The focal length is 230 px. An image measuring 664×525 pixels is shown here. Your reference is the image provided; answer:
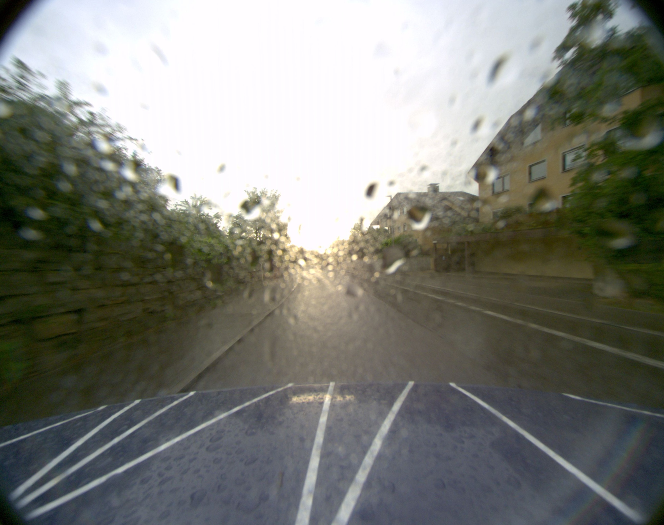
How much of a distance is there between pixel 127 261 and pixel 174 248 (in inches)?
98.7

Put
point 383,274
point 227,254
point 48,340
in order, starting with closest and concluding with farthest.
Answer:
point 48,340 < point 227,254 < point 383,274

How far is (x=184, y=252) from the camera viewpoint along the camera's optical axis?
801 cm

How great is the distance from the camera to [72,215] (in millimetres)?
4010

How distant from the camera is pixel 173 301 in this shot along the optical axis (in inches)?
265

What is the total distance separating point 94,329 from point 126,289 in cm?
110

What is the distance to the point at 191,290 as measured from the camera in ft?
25.4

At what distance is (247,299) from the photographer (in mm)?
11392

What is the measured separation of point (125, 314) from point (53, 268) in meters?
1.56

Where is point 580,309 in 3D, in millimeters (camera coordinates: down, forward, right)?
(1206, 6360, 6756)

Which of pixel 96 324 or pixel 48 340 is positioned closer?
pixel 48 340

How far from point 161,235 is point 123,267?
188 centimetres

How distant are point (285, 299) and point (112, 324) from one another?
6.58 m

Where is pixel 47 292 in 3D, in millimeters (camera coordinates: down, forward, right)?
(445, 3757, -4607)

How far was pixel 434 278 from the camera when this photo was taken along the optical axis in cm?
1731

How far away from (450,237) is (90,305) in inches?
804

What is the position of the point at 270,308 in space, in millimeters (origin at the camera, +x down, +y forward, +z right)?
(1652, 8879, -2408)

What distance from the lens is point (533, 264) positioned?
587 inches

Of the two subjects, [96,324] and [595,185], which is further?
[595,185]

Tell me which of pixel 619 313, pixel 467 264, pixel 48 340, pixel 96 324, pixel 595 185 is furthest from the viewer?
pixel 467 264

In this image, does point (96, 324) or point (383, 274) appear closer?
point (96, 324)

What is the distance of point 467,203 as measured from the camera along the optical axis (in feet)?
101

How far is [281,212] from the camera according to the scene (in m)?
31.9
